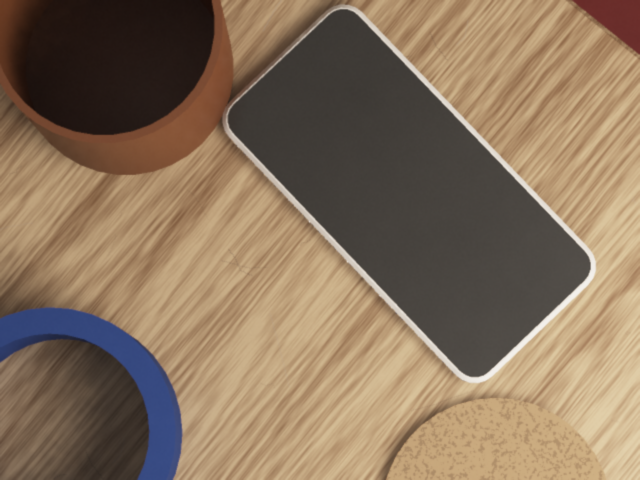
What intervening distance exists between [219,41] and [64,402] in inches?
7.16

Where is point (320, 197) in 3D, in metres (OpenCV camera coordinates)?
(0.000, -0.017, 1.087)

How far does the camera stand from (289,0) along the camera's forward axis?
110.1 centimetres

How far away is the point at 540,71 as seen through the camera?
1.099 metres

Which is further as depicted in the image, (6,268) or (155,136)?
(6,268)

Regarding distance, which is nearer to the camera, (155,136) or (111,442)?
(155,136)

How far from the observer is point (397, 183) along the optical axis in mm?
1087

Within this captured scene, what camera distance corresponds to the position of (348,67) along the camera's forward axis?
1091 millimetres

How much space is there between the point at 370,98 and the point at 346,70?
0.015 metres

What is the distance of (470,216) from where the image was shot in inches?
42.74

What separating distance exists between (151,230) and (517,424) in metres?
0.166

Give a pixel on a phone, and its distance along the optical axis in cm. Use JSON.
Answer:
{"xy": [409, 193], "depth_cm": 108.7}

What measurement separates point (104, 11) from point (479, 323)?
0.196m

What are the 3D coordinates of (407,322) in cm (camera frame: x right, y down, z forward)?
(3.5, 3.3, 108.4)

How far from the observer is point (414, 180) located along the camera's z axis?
108.7cm

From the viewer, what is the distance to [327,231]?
3.561 ft

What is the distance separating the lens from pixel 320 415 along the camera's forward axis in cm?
108.8
